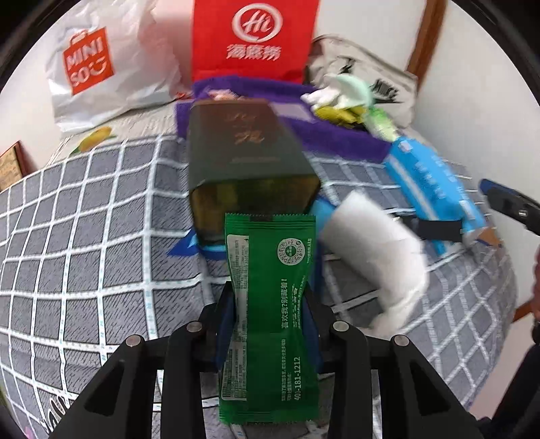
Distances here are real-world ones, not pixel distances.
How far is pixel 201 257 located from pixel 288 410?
110mm

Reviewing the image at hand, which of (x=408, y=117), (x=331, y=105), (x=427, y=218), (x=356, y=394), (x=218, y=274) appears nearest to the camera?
(x=356, y=394)

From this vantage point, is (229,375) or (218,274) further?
(218,274)

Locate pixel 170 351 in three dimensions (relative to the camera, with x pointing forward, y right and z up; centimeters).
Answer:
(6.1, -3.5, -4.2)

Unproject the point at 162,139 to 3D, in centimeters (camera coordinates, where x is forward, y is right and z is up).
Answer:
(18.6, -11.1, 10.2)

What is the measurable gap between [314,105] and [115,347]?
0.399m

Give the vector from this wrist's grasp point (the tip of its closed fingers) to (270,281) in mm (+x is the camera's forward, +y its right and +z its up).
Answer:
(-20, 3, 9)

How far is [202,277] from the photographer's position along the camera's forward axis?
0.128 meters

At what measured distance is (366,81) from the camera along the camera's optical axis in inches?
12.90

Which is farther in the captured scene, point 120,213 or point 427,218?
point 427,218

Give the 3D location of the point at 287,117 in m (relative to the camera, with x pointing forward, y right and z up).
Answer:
(0.196, 0.022, 0.125)

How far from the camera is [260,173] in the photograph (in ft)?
0.349

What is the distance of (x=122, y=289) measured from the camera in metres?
0.111

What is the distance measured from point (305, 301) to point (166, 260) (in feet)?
0.309

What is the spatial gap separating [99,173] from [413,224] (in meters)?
0.333

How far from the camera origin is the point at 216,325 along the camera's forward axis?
80 mm

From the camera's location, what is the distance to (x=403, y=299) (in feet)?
0.352

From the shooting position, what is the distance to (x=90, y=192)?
146 millimetres

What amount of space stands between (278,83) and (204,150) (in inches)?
12.75

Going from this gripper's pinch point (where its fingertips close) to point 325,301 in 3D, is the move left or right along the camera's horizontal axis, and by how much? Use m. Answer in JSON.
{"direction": "right", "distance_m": 0.040}

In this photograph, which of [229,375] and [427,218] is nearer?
[229,375]

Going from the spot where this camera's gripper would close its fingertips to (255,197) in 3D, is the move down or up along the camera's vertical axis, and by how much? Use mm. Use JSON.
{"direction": "up", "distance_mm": 56}

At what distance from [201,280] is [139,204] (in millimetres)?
84

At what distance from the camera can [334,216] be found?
0.457 feet

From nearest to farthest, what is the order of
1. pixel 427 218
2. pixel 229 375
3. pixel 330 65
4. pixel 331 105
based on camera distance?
1. pixel 229 375
2. pixel 427 218
3. pixel 331 105
4. pixel 330 65

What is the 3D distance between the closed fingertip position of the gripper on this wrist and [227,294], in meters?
0.034

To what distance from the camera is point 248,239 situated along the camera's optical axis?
0.389ft
